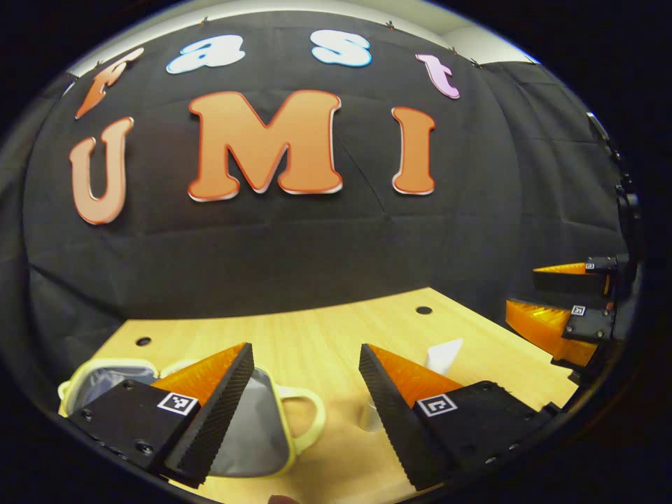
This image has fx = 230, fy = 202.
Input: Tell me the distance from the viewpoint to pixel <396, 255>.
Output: 27.2 in from the camera.
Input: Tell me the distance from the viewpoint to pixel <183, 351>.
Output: 16.5 in from the camera.
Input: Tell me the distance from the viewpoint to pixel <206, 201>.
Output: 17.7 in from the camera.
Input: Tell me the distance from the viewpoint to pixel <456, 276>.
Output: 32.7 in from the camera.
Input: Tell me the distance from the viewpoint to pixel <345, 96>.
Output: 18.1 in from the camera.
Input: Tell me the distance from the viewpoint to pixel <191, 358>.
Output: 16.0 in from the camera.
